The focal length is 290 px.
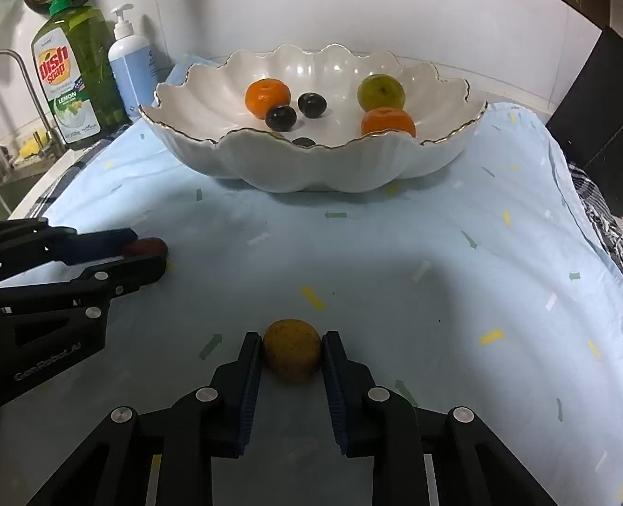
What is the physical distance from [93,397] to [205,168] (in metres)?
0.152

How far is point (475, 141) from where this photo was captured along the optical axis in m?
0.257

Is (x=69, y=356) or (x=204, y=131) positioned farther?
(x=204, y=131)

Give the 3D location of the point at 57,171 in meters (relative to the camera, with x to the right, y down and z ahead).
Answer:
(-0.351, -0.119, 0.271)

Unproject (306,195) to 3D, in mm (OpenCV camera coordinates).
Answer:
(-3, -40, 195)

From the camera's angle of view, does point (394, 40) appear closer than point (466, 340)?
No

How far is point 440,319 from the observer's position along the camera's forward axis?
134 millimetres

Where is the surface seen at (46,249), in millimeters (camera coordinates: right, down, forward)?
(-152, -3, 113)

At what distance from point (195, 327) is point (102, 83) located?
36.6 centimetres

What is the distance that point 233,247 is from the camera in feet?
0.546

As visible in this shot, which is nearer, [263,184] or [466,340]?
[466,340]

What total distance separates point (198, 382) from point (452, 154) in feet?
0.622

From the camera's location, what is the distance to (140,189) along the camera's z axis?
0.679 feet

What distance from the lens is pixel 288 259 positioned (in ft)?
0.526

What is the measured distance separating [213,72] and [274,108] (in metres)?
0.105

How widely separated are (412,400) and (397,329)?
1.40 inches

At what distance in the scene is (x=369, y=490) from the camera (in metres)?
0.084

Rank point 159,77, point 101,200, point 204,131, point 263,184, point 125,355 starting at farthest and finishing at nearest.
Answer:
point 159,77 > point 204,131 > point 101,200 > point 263,184 > point 125,355

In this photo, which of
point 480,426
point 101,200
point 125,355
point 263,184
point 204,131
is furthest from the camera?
point 204,131

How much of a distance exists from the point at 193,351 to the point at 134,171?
0.647 feet

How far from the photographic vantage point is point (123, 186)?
0.698 feet

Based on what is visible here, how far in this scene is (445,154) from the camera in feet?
0.497

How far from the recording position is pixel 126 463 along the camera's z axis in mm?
43
